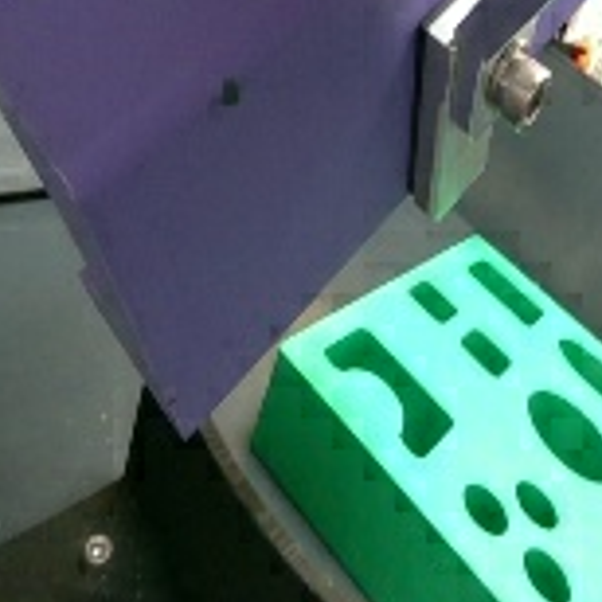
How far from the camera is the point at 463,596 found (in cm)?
24.8

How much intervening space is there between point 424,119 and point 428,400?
7.91 inches

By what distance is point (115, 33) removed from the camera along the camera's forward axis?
8.9cm

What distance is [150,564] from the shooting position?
249 mm

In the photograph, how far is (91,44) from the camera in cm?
8.8

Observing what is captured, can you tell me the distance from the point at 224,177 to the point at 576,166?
517 millimetres

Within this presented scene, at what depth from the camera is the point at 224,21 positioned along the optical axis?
89 mm

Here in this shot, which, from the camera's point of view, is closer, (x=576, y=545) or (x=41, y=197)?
(x=576, y=545)

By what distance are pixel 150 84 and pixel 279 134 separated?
0.87 inches

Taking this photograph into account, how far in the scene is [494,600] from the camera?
0.785 feet

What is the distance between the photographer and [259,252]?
11.0cm

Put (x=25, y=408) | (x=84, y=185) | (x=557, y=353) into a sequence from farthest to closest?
1. (x=557, y=353)
2. (x=25, y=408)
3. (x=84, y=185)

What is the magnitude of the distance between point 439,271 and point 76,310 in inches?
8.63

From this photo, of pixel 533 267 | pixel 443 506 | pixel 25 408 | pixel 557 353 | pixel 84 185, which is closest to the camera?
pixel 84 185

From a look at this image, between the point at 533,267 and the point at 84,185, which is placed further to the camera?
the point at 533,267

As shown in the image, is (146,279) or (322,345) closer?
(146,279)

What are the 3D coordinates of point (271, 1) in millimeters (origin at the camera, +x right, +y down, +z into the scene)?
(-4, -34, 90)

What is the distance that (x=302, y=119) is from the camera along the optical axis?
101mm

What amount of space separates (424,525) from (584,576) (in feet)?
0.244

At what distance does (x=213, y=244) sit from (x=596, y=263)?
0.508 m

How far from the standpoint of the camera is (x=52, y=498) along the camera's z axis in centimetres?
26.1

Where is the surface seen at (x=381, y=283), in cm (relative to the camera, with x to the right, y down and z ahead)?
(6.1, -1.1, 46.3)

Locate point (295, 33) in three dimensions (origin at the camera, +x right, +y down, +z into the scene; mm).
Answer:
(-1, -30, 90)
